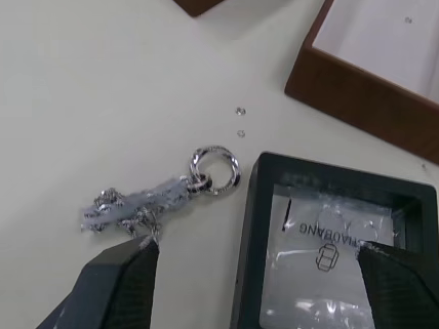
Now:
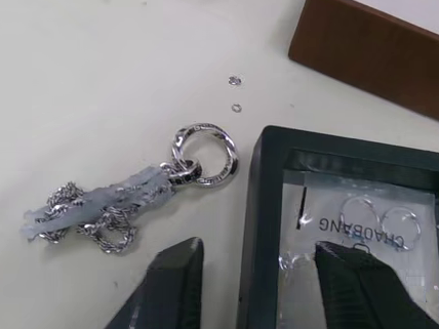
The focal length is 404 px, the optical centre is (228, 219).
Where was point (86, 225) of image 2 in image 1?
[124, 221]
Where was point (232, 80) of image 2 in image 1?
[238, 110]
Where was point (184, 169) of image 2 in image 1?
[198, 181]
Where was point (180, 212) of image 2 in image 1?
[194, 214]
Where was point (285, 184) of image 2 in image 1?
[275, 196]
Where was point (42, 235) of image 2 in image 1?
[90, 226]
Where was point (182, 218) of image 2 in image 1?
[195, 219]
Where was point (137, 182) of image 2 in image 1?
[163, 190]
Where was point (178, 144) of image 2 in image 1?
[195, 161]
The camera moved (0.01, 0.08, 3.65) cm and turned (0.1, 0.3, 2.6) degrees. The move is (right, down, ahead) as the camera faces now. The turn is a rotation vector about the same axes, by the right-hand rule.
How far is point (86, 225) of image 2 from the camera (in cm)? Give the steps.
Match in image 1: (124, 221)
Lens distortion: small
With the camera's turn undone = (124, 221) rotated by (-0.1, -0.3, -2.6) degrees = (122, 226)
Shift in x = 122 − 86 = 36 px
Pixels from centre = 122 − 228 = -106 px
Depth = (focal length × move right − pixels from centre × move ahead) ÷ shift = (404 × 0.01 − (-106) × 3.65) ÷ 36 = (4.04 − (-386.9)) ÷ 36 = 390.94 ÷ 36 = 10.9 cm
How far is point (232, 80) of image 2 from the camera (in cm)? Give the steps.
Match in image 1: (238, 110)
Lens distortion: small
With the camera's turn undone = (238, 110) rotated by (-0.1, -0.3, -2.6) degrees = (231, 110)
Shift in y = 110 − 80 = 30 px
Pixels from centre = 110 − 219 = -109 px
Depth = (focal length × move down − pixels from centre × move ahead) ÷ shift = (404 × 0.08 − (-109) × 3.65) ÷ 30 = (32.32 − (-397.85)) ÷ 30 = 430.17 ÷ 30 = 14.3 cm
